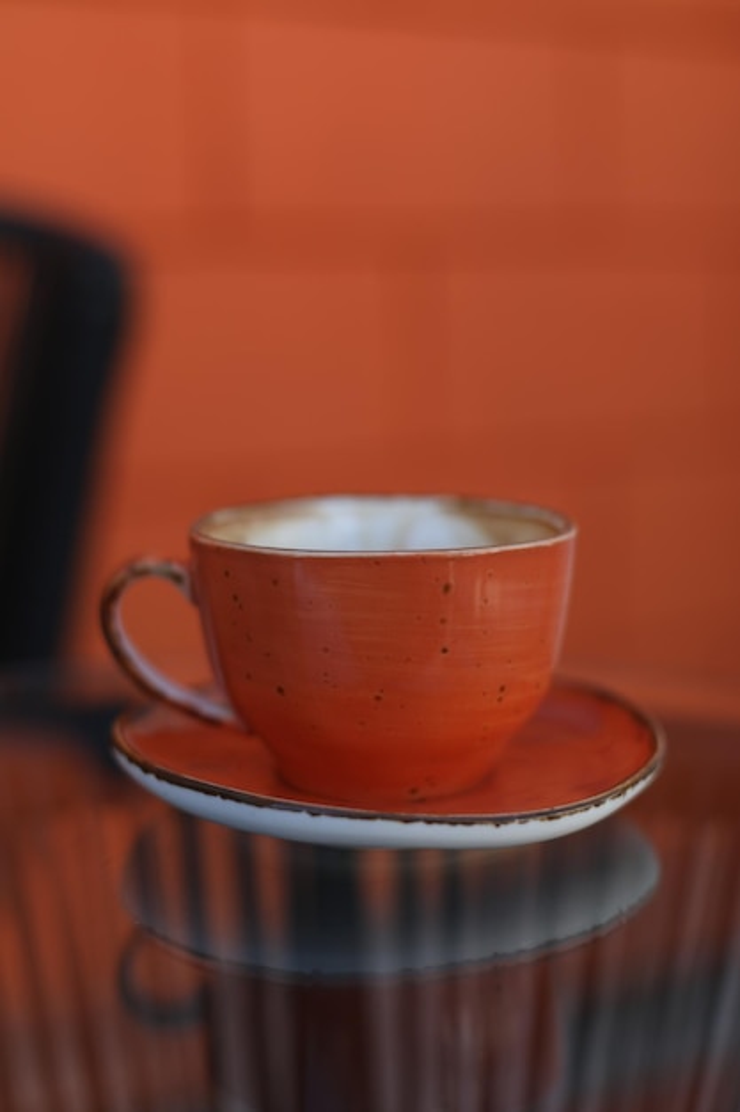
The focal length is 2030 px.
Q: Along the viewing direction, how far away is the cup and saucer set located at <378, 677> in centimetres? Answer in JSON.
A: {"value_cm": 55.3}
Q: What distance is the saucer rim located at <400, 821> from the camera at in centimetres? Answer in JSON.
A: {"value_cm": 52.4}
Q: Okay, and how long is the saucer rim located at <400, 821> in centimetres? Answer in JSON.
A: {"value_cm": 14.0}
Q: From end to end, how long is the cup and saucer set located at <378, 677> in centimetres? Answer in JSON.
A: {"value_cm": 15.5}
